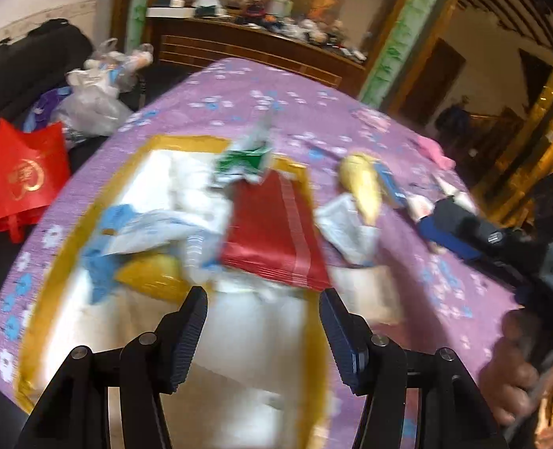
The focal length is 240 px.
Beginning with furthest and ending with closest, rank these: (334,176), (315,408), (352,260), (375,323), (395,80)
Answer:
(395,80) → (334,176) → (352,260) → (375,323) → (315,408)

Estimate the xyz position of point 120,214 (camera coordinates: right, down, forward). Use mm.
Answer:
(-122, -9, 163)

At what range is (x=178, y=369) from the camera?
0.07m

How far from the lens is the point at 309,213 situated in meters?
0.20

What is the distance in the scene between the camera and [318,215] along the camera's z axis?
0.29 metres

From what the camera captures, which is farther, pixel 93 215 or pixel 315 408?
pixel 93 215

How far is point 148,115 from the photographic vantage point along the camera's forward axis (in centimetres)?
29.3

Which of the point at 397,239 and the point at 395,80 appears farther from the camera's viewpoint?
the point at 395,80

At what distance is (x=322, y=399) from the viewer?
0.11 metres

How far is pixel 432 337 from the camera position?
0.747 ft

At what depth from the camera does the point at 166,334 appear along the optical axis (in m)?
0.07

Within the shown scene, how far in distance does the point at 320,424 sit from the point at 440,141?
368.6 cm

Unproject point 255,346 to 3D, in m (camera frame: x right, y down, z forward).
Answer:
(-0.014, 0.083, 0.151)

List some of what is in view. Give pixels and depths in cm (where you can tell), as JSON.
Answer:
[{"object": "yellow-rimmed white tray", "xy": [44, 292]}, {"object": "red bag", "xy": [24, 178]}, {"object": "cluttered wooden cabinet", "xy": [249, 47], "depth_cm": 96.3}]

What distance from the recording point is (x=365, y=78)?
1.07 m

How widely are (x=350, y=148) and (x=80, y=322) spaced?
1.568ft

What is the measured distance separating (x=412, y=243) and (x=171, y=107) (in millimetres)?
419

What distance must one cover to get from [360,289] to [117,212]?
0.24 m
